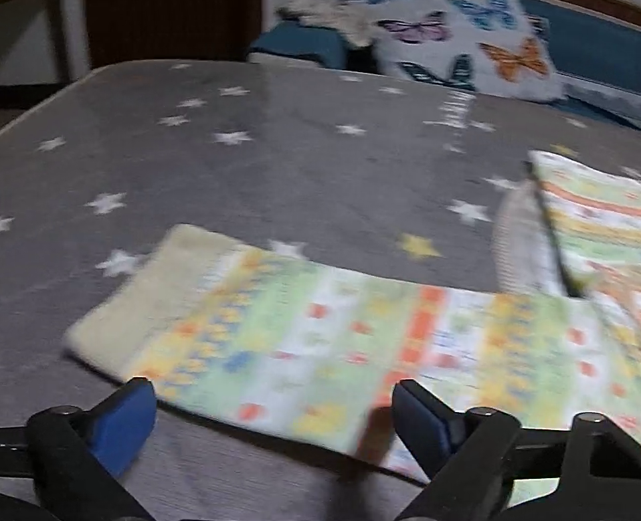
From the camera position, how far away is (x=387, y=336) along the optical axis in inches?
8.60

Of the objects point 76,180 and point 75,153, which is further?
point 75,153

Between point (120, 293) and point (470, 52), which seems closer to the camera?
point (120, 293)

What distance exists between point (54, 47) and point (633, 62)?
8.237ft

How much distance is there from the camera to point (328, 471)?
168 millimetres

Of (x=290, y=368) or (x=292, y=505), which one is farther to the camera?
(x=290, y=368)

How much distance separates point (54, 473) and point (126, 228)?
0.747ft

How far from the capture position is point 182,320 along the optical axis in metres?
0.213

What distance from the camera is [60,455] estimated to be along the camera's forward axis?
2.86 inches

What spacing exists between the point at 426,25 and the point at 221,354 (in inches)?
56.74

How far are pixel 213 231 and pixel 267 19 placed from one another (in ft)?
5.995

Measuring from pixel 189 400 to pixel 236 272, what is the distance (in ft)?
0.257

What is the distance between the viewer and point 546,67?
1407 millimetres

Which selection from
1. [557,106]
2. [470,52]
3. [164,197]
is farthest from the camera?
[557,106]

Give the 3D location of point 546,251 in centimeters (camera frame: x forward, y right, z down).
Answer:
(29.4, 14.4, -0.6)

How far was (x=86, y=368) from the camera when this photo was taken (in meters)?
0.195

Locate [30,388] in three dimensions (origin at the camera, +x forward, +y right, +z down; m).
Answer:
(0.182, -0.123, 0.055)

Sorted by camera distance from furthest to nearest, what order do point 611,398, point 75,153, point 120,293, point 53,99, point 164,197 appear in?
point 53,99
point 75,153
point 164,197
point 120,293
point 611,398

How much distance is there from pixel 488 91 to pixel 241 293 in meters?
1.350

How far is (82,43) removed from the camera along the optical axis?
1.950 m

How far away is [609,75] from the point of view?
1583 millimetres

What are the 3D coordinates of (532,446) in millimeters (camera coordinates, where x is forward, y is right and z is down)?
(88, 43, 37)

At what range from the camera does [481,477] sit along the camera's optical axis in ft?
0.242
